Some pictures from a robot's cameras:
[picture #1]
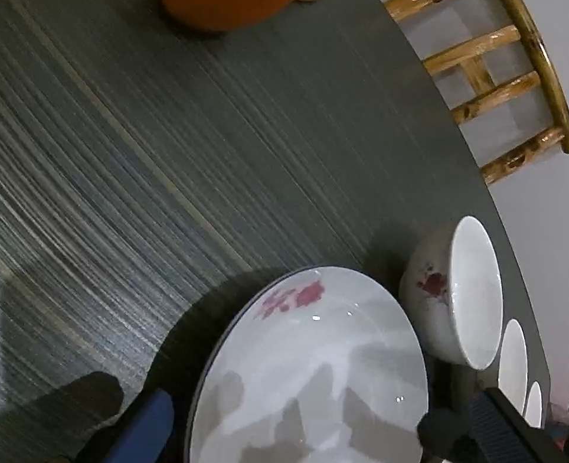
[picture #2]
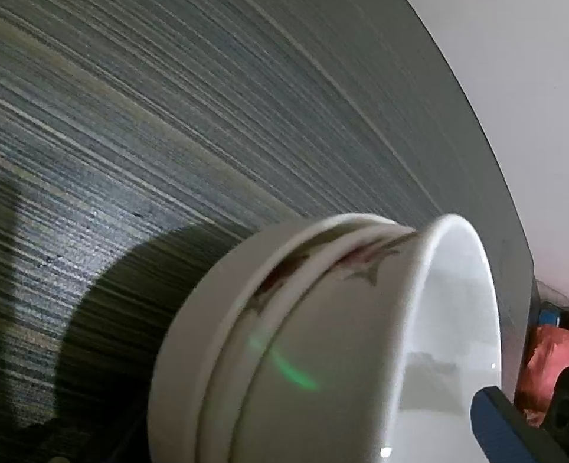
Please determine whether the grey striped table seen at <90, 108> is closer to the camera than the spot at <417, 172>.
Yep.
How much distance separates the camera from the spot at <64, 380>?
Roughly 8.7 cm.
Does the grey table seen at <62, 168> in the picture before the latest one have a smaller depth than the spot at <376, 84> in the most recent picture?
Yep.
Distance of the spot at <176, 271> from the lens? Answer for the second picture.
Roughly 11.7 cm.
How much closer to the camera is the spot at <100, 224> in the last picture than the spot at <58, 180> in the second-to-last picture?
3.2 cm.
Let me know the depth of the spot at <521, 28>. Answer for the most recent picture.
Roughly 37.3 cm.
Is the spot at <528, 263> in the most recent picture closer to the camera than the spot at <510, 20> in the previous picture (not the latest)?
Nope.
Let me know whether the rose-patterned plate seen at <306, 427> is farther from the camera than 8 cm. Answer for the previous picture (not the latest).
Yep.
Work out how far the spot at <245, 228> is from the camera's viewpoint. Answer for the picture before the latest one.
Roughly 19.1 cm.
